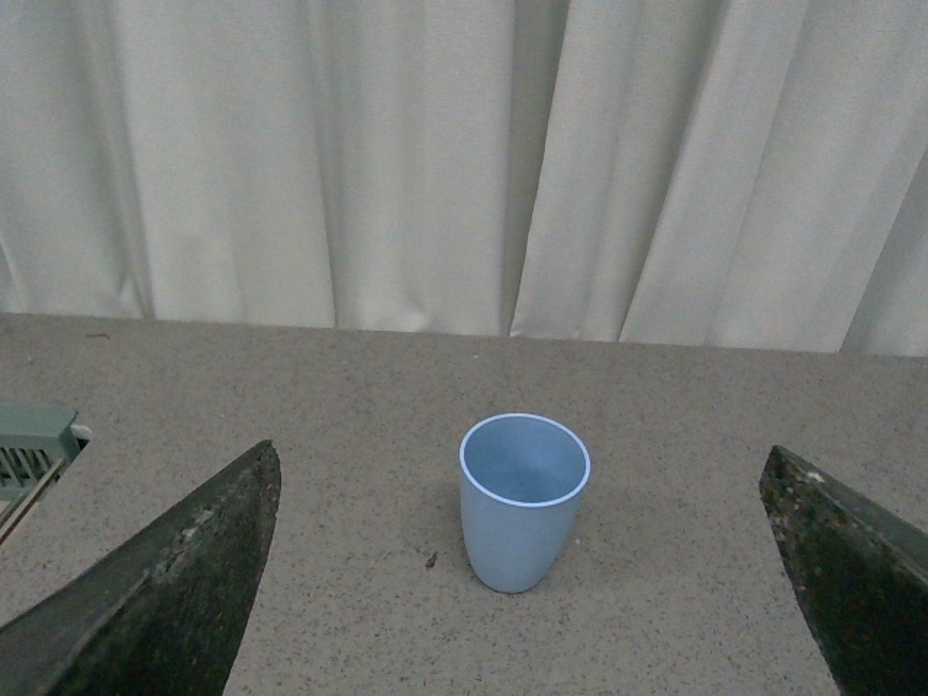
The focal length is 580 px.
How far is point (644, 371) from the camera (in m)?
0.623
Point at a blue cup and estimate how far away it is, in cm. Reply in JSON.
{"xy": [524, 463], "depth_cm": 39.9}
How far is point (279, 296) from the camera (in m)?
0.643
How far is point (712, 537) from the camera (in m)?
0.439
